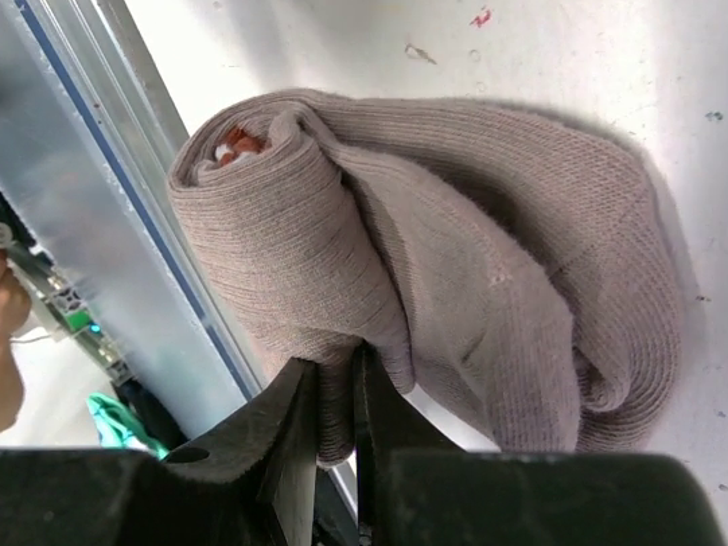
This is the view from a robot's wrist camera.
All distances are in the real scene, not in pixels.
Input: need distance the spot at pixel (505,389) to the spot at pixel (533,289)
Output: 1.8 centimetres
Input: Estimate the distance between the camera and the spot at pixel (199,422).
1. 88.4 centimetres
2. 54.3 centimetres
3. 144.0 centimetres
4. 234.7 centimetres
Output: 2
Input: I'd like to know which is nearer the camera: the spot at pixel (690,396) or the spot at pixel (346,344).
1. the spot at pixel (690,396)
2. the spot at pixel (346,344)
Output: 1
